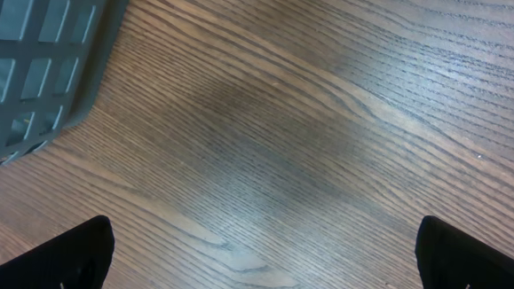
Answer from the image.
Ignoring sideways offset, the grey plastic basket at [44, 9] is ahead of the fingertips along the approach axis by 0.089 meters.
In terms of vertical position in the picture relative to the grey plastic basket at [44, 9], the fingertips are further down.
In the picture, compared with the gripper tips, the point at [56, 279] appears lower.
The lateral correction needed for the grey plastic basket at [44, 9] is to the left.
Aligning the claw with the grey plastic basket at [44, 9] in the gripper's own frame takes 0.111 meters left and 0.064 meters up.
